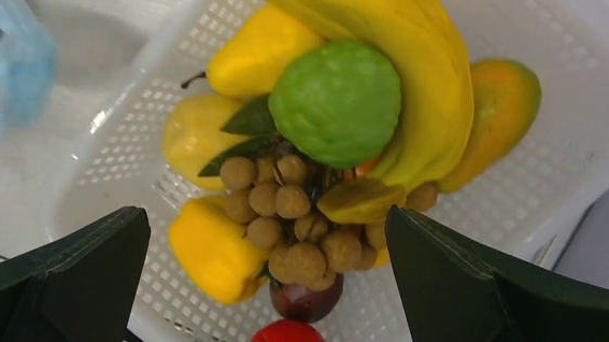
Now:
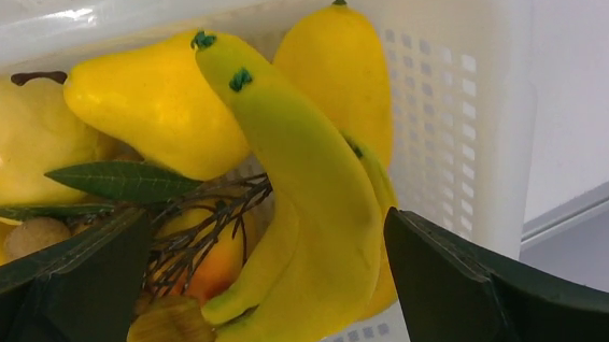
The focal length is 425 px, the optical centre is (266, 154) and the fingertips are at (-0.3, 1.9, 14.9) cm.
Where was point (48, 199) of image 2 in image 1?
[230, 147]
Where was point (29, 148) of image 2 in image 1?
[206, 120]
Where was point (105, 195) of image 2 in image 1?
[261, 131]
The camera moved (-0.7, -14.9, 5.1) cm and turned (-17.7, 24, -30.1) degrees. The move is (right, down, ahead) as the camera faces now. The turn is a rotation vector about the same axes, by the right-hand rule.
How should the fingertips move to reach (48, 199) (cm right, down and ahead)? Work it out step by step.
In image 1: (230, 147)
Lens distortion: small
Corrected for the turn = (230, 147) rotated by (17.7, -24, 30.1) degrees = (80, -69)
Parallax in y = -69 − 199 = -268 px
Pixels from centre = -69 − 154 = -223 px
Depth = (focal length × move down − pixels from centre × move ahead) / parallax = (425 × (-14.9) − (-223) × 5.1) / (-268) = (-6332.5 − (-1137.3)) / (-268) = -5195.2 / (-268) = 19.4 cm
Right of the camera = (x − centre x) × depth / focal length = (48 − 266) × 19.4 / 425 = -10.0 cm
Down from the camera = (y − centre y) × depth / focal length = (199 − 154) × 19.4 / 425 = 2.1 cm
From the fingertips = (right, down, depth) − fingertips = (-10.0, 2.1, 19.4) − (-0.3, 1.9, 14.9) = (-9.7, 0.2, 4.5) cm
Between the fingers? no
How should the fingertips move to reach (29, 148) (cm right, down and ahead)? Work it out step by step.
In image 1: (206, 120)
Lens distortion: small
Corrected for the turn = (206, 120) rotated by (17.7, -24, 30.1) degrees = (66, -120)
Parallax in y = -120 − 148 = -268 px
Pixels from centre = -120 − 154 = -274 px
Depth = (focal length × move down − pixels from centre × move ahead) / parallax = (425 × (-14.9) − (-274) × 5.1) / (-268) = (-6332.5 − (-1397.4)) / (-268) = -4935.1 / (-268) = 18.4 cm
Right of the camera ≈ -10.4 cm
Down from the camera ≈ -0.2 cm
From the fingertips = (right, down, depth) − fingertips = (-10.4, -0.2, 18.4) − (-0.3, 1.9, 14.9) = (-10.1, -2.1, 3.5) cm
Between the fingers? no
